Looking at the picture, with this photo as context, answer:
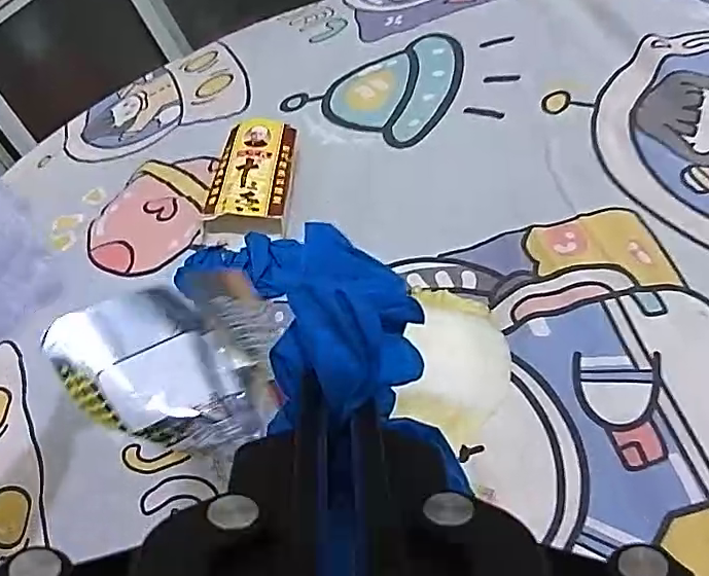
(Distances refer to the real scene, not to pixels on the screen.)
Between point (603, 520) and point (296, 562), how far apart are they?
20.3 cm

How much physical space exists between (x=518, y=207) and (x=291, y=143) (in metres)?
0.194

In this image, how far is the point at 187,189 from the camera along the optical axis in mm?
536

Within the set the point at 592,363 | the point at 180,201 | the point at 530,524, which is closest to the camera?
the point at 530,524

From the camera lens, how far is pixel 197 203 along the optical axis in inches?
19.92

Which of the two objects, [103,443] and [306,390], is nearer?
[306,390]

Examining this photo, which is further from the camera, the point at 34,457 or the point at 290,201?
the point at 290,201

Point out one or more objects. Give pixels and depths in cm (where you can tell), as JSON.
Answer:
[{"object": "box", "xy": [251, 173], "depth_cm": 43.7}, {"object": "crumpled silver foil packet", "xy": [169, 368]}, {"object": "crumpled blue glove", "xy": [333, 317]}, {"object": "table", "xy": [694, 173], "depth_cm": 33.1}]

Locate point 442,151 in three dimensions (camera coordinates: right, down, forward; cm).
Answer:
(6.3, -9.6, 44.0)

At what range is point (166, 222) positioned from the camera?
1.666 feet

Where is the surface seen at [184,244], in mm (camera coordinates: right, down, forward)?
(-131, -33, 476)

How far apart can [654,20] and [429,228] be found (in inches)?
10.89

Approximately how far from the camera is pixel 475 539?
0.078m

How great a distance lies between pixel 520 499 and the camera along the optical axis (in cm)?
25.9

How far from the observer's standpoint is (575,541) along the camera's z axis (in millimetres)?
236

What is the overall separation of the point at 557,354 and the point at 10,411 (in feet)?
1.247

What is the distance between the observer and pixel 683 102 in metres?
0.370

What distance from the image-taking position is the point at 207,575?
72 mm
